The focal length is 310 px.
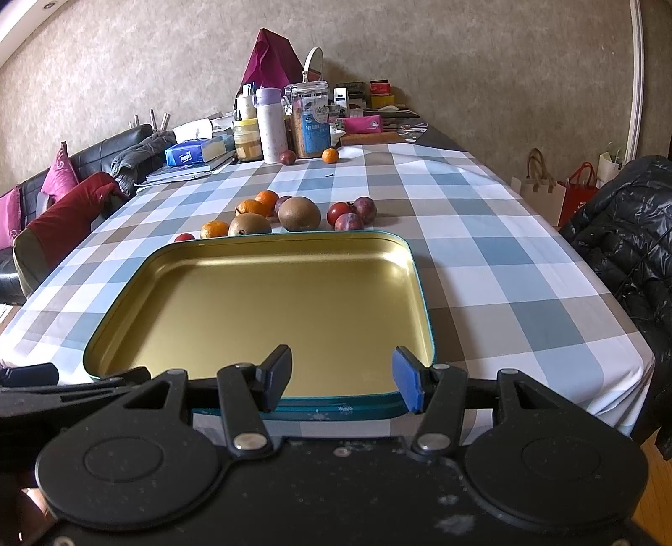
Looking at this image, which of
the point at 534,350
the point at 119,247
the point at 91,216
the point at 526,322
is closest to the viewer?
the point at 534,350

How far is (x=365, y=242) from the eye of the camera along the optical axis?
0.346m

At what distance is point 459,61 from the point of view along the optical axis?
1427mm

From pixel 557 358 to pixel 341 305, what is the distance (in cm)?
20.6

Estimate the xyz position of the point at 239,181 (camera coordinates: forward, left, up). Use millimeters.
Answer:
(637, 228, 206)

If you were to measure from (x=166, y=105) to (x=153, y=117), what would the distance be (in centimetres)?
13.1

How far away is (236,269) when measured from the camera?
0.353m

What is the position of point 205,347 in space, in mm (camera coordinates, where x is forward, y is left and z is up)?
(261, 126, -65)

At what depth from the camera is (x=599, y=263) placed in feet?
1.960

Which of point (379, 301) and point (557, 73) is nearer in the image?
point (379, 301)

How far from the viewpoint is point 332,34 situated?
4.520 ft

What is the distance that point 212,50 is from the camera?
4.611 feet

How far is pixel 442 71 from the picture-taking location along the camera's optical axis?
147.3 centimetres

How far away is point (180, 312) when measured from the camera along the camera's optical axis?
0.300 m

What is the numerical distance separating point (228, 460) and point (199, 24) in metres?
2.171

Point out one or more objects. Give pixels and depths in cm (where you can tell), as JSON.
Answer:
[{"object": "mandarin", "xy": [331, 156], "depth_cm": 66.3}, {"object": "empty gold tin tray", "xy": [280, 315], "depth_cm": 29.0}, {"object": "black jacket", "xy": [622, 235]}]

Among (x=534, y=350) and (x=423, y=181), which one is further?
(x=423, y=181)

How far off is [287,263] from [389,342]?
6.20 inches
